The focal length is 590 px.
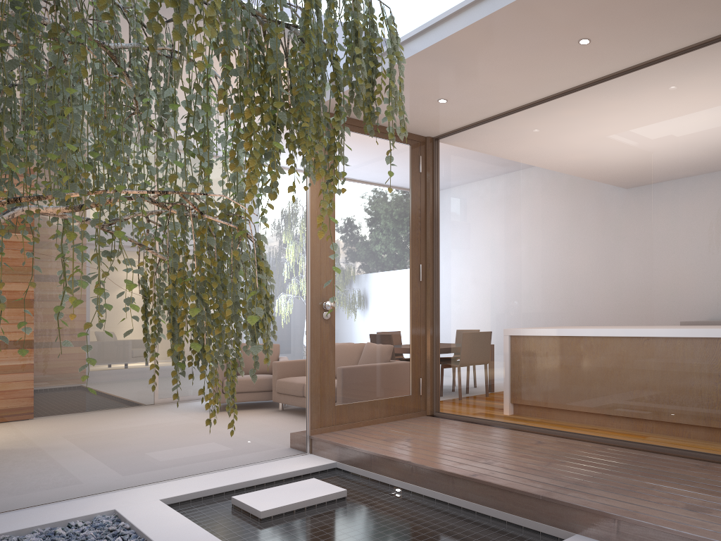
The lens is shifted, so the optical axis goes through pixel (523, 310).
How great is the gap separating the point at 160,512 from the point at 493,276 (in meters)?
2.66

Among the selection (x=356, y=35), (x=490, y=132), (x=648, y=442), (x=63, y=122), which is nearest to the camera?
(x=63, y=122)

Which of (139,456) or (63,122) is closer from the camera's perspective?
(63,122)

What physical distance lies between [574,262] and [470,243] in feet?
3.70

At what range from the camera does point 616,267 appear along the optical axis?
3923 millimetres

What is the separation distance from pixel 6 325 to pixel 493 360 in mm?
2989

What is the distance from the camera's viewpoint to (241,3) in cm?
151

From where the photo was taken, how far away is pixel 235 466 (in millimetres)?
4049

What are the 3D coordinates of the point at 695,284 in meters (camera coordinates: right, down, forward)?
(1.00, -0.15, 3.53)

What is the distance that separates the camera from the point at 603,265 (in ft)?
13.1

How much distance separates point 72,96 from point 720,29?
3088 millimetres

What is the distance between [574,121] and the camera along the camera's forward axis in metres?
4.17

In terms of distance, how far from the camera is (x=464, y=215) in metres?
4.98

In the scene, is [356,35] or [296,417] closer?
[356,35]

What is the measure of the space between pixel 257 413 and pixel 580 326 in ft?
7.67

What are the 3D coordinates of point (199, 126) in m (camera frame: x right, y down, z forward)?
(-0.91, -0.51, 1.63)

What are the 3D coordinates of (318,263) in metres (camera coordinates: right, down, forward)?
(-1.59, -0.35, 4.49)

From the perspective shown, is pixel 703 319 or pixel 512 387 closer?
pixel 703 319

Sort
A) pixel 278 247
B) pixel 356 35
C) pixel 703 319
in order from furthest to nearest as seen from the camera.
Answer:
pixel 278 247 > pixel 703 319 > pixel 356 35

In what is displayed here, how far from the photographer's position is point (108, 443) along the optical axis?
352 centimetres

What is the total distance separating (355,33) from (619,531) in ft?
7.00

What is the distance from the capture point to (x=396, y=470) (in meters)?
3.68

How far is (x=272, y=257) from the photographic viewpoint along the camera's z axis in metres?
4.25
